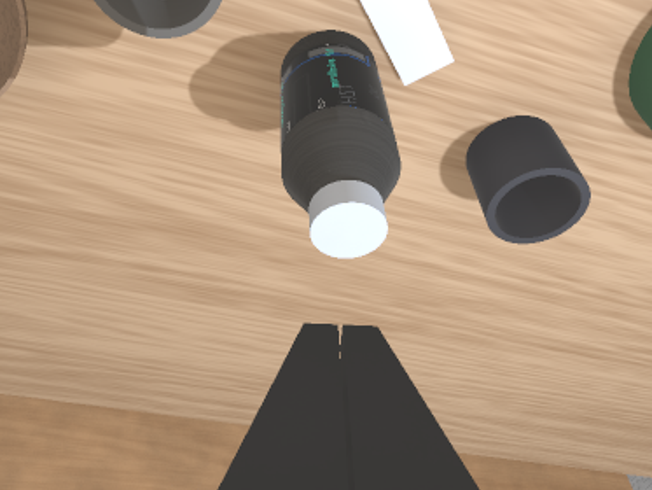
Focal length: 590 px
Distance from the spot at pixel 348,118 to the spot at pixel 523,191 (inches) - 6.7 in
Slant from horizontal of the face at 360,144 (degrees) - 61 deg
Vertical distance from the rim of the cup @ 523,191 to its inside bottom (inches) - 1.8 in
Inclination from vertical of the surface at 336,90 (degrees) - 0 deg
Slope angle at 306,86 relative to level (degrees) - 90 deg
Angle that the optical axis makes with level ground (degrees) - 44 deg
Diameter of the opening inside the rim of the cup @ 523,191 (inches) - 1.8 in
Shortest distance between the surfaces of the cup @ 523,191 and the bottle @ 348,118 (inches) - 2.8 in
